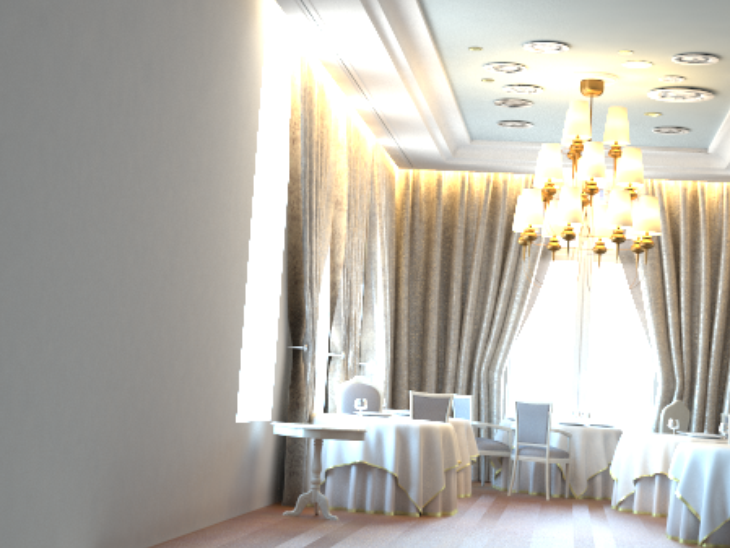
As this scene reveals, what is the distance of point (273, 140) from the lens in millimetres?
13198

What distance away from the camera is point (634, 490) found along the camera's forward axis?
1570 cm

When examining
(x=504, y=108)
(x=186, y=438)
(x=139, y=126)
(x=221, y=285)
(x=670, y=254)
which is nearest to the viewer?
(x=139, y=126)

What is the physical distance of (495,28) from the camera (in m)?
12.7

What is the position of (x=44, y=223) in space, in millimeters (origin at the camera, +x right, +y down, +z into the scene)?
(-1602, -251, 7130)

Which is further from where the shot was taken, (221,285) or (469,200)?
(469,200)

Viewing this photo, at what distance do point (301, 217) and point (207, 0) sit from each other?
3508mm

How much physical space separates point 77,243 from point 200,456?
3.29 metres

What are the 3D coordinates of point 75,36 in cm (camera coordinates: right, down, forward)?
(-151, -124, 740)

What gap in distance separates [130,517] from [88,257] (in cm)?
192

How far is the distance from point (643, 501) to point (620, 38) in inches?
209

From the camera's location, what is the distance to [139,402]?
8.93m

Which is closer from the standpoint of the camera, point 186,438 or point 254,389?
point 186,438

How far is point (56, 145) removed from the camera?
7217 millimetres

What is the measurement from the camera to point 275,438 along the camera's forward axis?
522 inches

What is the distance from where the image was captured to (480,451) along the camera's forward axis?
57.1 feet

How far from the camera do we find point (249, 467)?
40.1ft

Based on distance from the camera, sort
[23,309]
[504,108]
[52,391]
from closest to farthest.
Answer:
[23,309] → [52,391] → [504,108]

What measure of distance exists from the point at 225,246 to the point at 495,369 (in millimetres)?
8604

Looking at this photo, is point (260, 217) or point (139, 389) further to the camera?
point (260, 217)

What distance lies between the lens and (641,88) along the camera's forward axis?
14751 mm

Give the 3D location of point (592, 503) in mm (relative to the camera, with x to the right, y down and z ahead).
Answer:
(2553, 2575, 16561)

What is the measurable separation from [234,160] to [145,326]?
2441 mm
